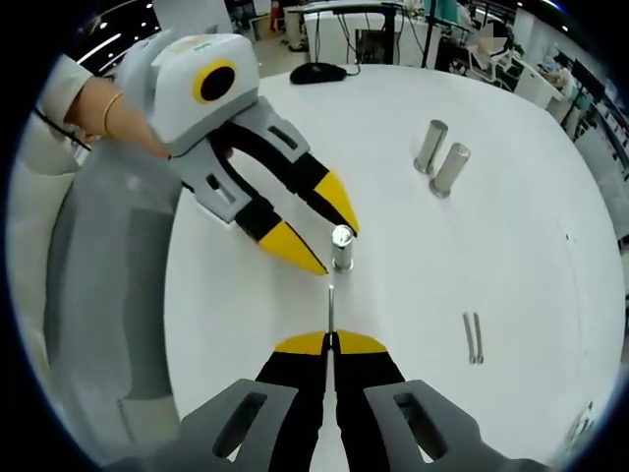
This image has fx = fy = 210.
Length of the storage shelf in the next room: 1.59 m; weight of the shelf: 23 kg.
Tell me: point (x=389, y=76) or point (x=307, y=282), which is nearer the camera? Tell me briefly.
It looks like point (x=307, y=282) is nearer.
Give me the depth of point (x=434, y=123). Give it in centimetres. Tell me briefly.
It's 15.8 centimeters away.
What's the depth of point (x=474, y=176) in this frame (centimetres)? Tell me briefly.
Roughly 20.6 centimeters.
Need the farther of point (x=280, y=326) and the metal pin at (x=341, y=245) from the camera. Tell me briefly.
Point (x=280, y=326) is deeper.
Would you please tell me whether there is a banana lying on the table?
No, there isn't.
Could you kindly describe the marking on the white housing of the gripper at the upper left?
It has a black round spot surrounded by a yellow ring.
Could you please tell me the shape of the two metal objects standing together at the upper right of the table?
They are cylindrical, each with a wider rim at the base.
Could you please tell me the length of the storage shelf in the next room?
The storage shelf in the next room is 1.59 m long.
